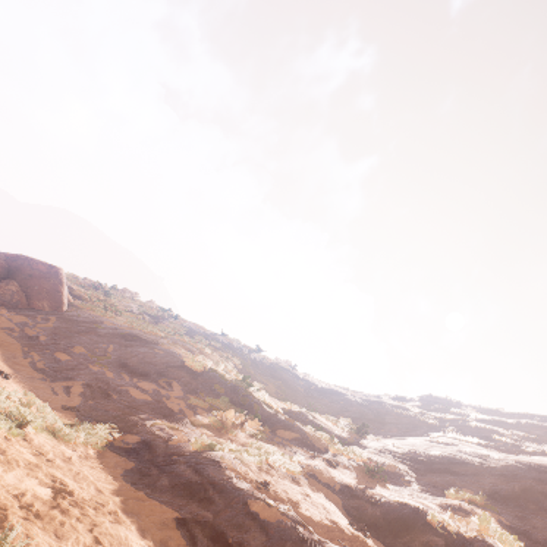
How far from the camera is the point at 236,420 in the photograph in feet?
41.8

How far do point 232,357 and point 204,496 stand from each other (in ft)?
64.3

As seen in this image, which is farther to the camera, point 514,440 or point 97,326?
point 514,440

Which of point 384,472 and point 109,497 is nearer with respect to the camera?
point 109,497

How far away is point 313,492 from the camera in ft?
32.3

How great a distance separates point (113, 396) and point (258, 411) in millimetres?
4799

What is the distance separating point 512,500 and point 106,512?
11.1 metres

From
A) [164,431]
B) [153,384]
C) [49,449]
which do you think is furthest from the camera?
[153,384]

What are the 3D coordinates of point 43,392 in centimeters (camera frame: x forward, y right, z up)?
(1137, -512, -282)

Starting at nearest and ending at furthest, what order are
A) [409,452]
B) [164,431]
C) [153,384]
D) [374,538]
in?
[374,538]
[164,431]
[153,384]
[409,452]

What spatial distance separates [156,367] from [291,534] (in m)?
10.2

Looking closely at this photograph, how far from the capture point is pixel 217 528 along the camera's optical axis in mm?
6949

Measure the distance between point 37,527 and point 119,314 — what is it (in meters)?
21.0

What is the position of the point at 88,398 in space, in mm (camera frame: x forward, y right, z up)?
(11983, -4388, -3154)

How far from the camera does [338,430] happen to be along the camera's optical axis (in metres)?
18.2

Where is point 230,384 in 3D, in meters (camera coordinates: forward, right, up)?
(16.48, -1.39, -4.03)

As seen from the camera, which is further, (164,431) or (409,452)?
(409,452)

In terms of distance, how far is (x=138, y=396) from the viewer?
13.0 metres

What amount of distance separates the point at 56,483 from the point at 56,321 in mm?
12878

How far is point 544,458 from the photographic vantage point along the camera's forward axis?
17.5m

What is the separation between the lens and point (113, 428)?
1040 cm

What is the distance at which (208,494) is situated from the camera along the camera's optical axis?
7791 mm

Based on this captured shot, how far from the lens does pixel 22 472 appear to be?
614cm
